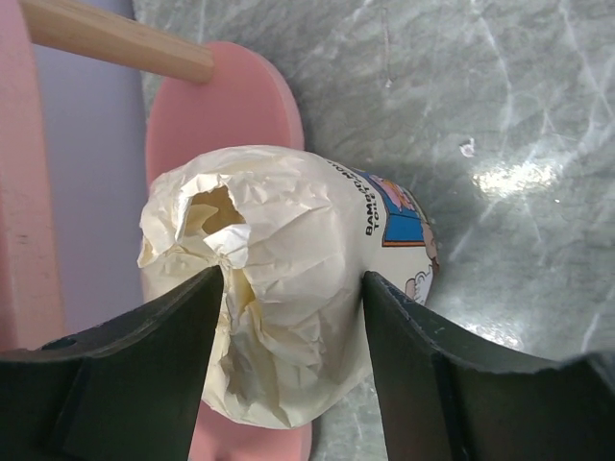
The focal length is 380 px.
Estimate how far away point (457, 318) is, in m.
0.236
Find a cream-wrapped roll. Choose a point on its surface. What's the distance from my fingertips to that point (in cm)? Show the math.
Where the fingertips would meet: pixel (291, 277), depth ≈ 14.9 cm
Cream-wrapped roll: pixel (293, 223), depth ≈ 12.5 cm
Forward = object depth - fingertip depth = 12.5 - 14.9 = -2.4 cm
Right of the fingertips ≈ 0.2 cm
Down from the fingertips ≈ -2.1 cm
Straight-line distance = √(forward² + right² + down²) = √((-2.4)² + 0.2² + (-2.1)²) = 3.2 cm
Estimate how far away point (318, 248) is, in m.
0.128
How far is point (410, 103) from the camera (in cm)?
23.9
